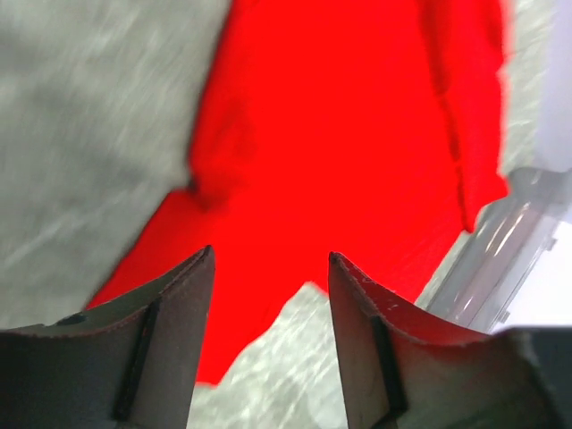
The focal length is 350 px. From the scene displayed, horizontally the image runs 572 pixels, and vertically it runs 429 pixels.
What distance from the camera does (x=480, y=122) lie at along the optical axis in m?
0.411

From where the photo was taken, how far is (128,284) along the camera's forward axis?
21.6 centimetres

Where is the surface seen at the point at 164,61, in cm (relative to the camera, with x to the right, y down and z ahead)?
(-6.1, -7.9, 17.6)

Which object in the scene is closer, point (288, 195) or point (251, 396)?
point (288, 195)

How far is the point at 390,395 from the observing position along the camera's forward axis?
6.2 centimetres

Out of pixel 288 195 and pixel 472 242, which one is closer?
pixel 288 195

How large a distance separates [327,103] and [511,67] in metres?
0.361

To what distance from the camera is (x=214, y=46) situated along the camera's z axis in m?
0.189

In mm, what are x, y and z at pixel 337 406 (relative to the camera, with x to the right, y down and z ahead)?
(94, 338, 618)

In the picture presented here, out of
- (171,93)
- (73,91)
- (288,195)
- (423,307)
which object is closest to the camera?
(73,91)

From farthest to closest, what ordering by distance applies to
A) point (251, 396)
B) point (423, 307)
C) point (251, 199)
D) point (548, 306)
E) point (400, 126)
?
point (548, 306) → point (423, 307) → point (251, 396) → point (400, 126) → point (251, 199)

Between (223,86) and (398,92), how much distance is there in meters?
0.176

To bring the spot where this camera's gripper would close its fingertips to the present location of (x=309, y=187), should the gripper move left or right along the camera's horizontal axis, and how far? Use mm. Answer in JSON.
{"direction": "right", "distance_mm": 26}

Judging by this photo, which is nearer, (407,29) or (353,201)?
(407,29)

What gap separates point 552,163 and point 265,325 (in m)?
0.749

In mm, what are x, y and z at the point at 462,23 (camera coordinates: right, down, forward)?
(151, -164, 294)

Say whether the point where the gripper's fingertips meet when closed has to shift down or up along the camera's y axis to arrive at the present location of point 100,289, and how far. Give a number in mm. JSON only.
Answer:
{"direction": "down", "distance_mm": 26}

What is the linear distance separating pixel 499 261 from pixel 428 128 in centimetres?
61.4

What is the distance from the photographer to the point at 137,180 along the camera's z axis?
7.67 inches

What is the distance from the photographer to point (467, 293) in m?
0.759

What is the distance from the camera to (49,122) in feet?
0.512

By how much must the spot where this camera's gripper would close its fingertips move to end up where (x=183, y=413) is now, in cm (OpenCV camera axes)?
(-2.5, 4.3, -4.2)

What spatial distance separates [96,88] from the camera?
0.531 ft

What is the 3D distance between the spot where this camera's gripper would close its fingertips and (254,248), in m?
0.128

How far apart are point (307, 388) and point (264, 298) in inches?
9.66

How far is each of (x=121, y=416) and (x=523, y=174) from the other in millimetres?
888

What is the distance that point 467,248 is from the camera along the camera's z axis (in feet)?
2.346
